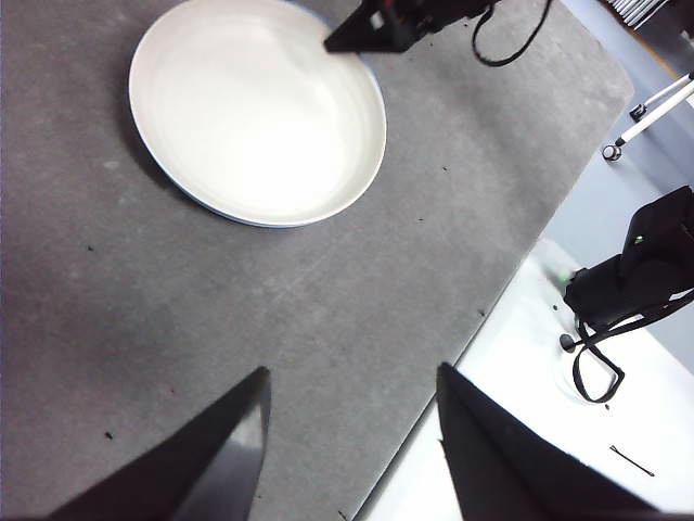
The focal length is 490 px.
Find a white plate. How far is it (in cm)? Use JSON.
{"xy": [255, 107], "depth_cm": 43.8}
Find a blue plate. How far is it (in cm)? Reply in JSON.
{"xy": [255, 219], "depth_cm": 37.4}
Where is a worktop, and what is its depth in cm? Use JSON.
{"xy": [164, 303], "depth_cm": 33.7}
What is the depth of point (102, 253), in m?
0.332
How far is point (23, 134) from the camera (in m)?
0.342
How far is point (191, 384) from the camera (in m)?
0.323
